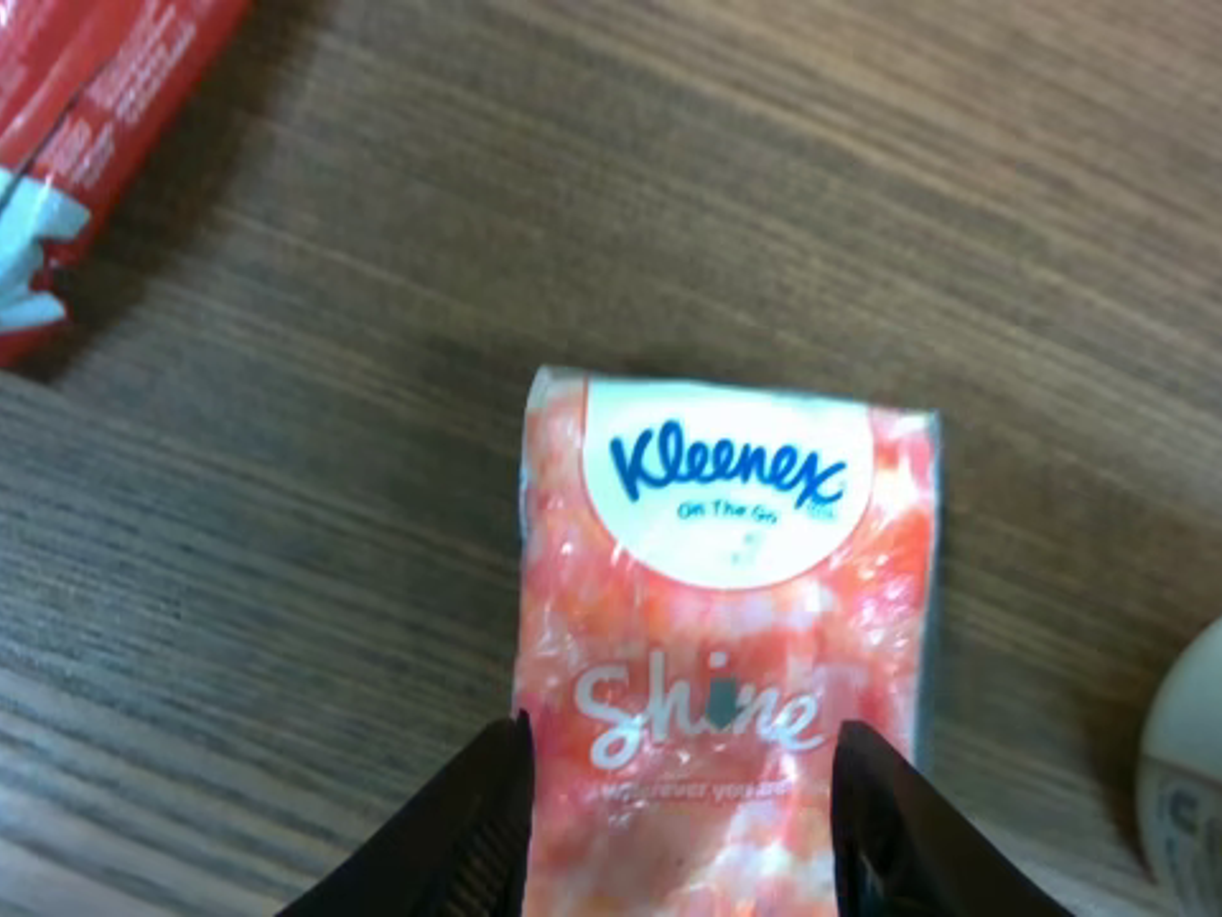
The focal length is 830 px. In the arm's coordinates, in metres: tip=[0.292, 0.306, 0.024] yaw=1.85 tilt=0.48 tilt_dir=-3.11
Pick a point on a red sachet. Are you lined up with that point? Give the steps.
Red sachet: pixel (59, 87)
Where the gripper would land: (677, 752)
Error right in the picture ≈ -0.081 m
Error up in the picture ≈ 0.084 m
Picture right, in the arm's axes = (cos(yaw), sin(yaw)) = (cos(1.85), sin(1.85)) = (-0.276, 0.961)
Picture up, in the arm's axes = (-sin(yaw), cos(yaw)) = (-0.961, -0.276)
Move = error right × picture right + error up × picture up = -0.081 × (-0.276, 0.961) + 0.084 × (-0.961, -0.276) = (-0.058, -0.101) m
Goal = tip + move = (0.292, 0.306) + (-0.058, -0.101) = (0.234, 0.205) m
Distance to move = √((-0.058)² + (-0.101)²) = 0.116 m
Lined up (within 0.02 m)? 0.116 ≥ 0.02, so no
